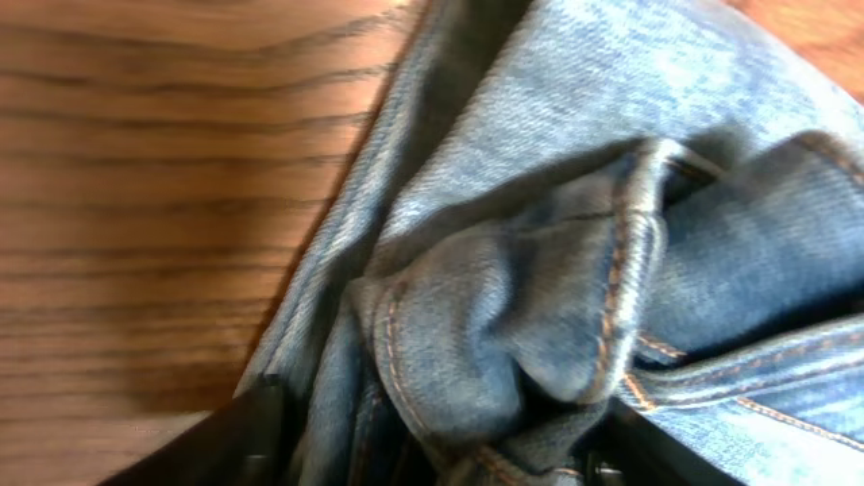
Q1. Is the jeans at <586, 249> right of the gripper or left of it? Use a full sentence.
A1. In the photo, the jeans at <586, 249> is found to the right of the gripper.

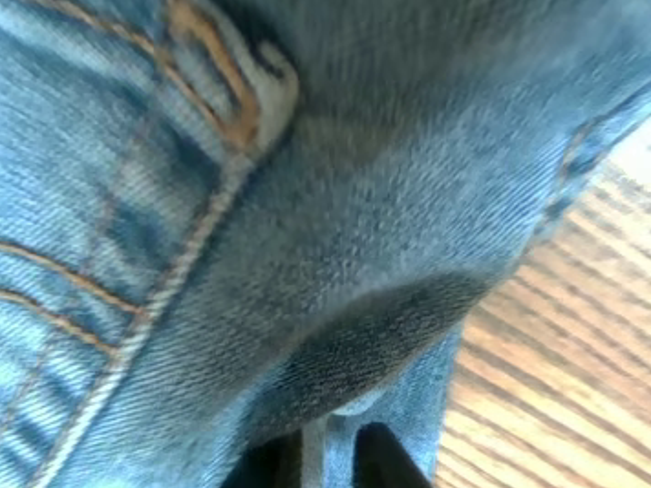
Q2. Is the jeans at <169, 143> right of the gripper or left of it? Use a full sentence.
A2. In the photo, the jeans at <169, 143> is found to the left of the gripper.

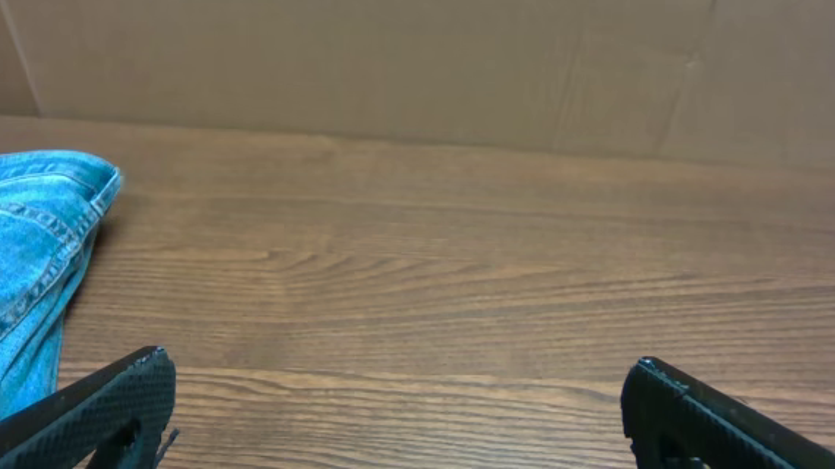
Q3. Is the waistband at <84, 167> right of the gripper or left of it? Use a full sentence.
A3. In the photo, the waistband at <84, 167> is found to the left of the gripper.

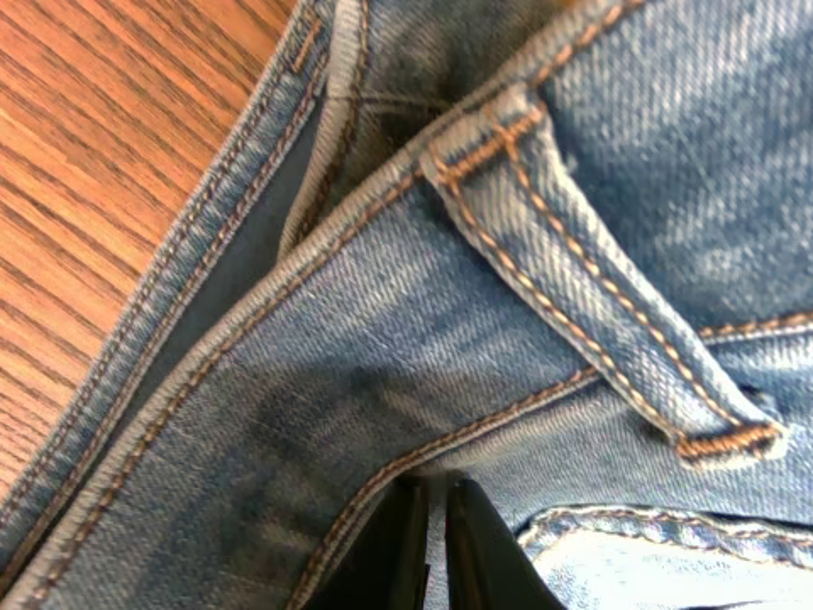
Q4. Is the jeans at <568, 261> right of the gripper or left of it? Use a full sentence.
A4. In the photo, the jeans at <568, 261> is found to the right of the gripper.

